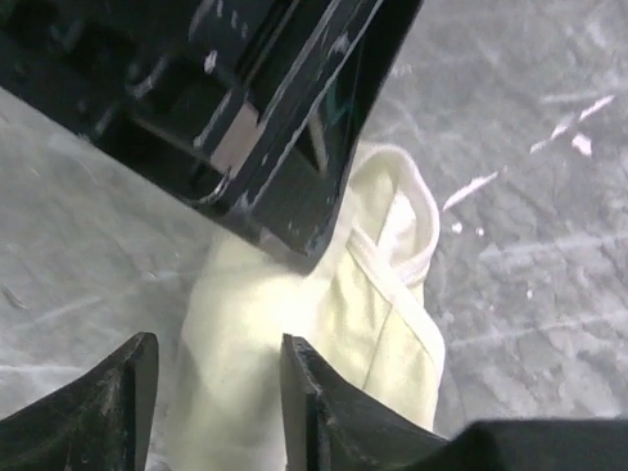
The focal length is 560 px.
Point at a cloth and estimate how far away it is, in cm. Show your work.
Pixel: (349, 306)
Opposite edges: (184, 322), (433, 322)
Size in pixels = 433 − 184 = 249 px
Real size ≈ 7.6 cm
Distance from the camera = focal length × real size ÷ size in pixels = 560 × 7.6 ÷ 249 = 17.1 cm
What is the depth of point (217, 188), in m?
0.084
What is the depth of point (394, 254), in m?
0.182
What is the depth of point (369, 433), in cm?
8.1
